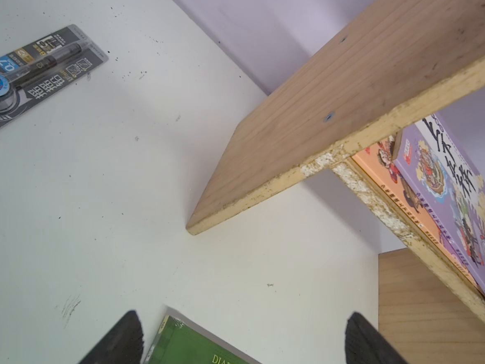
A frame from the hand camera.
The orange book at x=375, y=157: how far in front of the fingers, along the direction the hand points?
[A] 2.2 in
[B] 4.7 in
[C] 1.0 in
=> [B]
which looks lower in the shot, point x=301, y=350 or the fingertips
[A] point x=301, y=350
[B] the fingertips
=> [A]
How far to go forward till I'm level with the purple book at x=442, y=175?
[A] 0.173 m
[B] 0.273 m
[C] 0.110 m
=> [A]
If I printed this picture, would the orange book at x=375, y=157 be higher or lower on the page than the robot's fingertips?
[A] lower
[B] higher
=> [B]
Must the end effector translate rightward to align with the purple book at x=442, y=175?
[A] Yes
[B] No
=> [A]
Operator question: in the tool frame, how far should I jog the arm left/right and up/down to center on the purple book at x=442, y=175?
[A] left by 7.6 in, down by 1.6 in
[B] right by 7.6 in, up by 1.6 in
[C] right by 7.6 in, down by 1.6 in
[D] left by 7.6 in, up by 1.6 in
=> [C]
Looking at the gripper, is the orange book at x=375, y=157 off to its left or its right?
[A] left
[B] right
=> [B]
